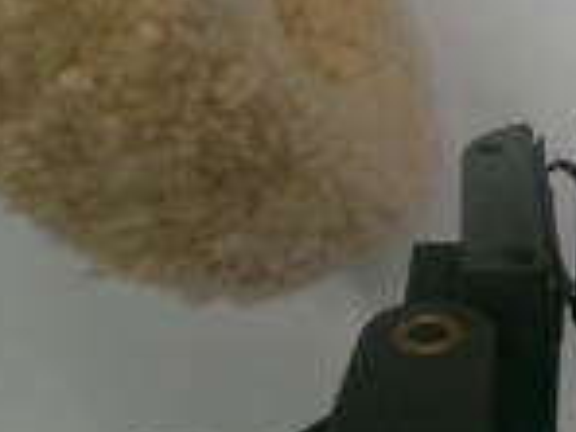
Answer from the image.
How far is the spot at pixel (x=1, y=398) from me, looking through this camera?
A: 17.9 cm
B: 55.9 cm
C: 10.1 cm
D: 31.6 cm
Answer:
A
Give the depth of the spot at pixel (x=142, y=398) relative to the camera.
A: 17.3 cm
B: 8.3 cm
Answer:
A
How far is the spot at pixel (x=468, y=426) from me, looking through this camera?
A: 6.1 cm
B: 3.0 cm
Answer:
A
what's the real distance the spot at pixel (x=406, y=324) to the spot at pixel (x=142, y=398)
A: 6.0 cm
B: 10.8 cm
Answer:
B
